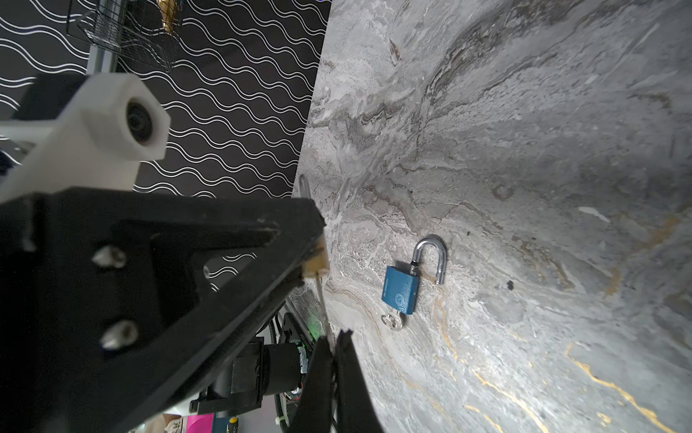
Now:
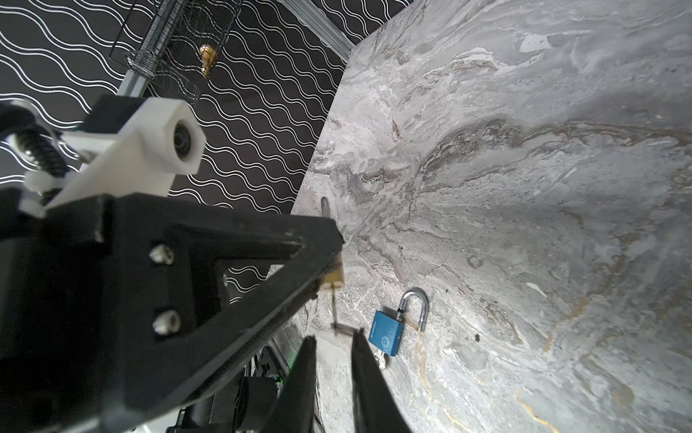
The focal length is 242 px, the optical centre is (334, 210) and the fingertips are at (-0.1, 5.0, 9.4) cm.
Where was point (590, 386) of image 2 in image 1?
[683, 337]
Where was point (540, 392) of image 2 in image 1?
[602, 347]
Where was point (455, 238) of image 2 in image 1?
[475, 167]
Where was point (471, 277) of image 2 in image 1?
[499, 212]
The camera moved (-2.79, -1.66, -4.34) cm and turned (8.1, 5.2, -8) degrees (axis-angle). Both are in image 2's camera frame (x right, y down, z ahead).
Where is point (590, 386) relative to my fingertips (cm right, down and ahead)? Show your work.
In image 1: (683, 337)
Lens distortion: small
With the camera's turn undone = (683, 337) rotated by (-8.1, -5.2, 8) degrees = (630, 412)
Disparity in x = 630 - 590 = 40 px
Pixels from centre = 630 - 334 = 296 px
Depth = (focal length * move right - pixels from centre * move ahead) / disparity = (242 * (-2.79) - 296 * (-4.34)) / 40 = (-675.18 - (-1284.64)) / 40 = 609.46 / 40 = 15.2 cm
Right of the camera ~ 16.1 cm
Down from the camera ~ 10.4 cm
From the fingertips = (right, down, depth) - fingertips = (16.1, 10.4, 15.2) - (-0.1, 5.0, 9.4) = (16.2, 5.4, 5.8) cm
Is that point where the fingertips would close? no
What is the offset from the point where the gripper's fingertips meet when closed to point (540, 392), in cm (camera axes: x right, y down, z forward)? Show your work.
In image 1: (602, 347)
Lens distortion: small, but non-square pixels can throw off triangulation
Estimated depth ~ 17.2 cm
Right of the camera ~ 14.7 cm
Down from the camera ~ 12.1 cm
From the fingertips = (right, down, depth) - fingertips = (14.7, 12.1, 17.2) - (-0.1, 5.0, 9.4) = (14.8, 7.1, 7.8) cm
Is that point where the fingertips would close? no
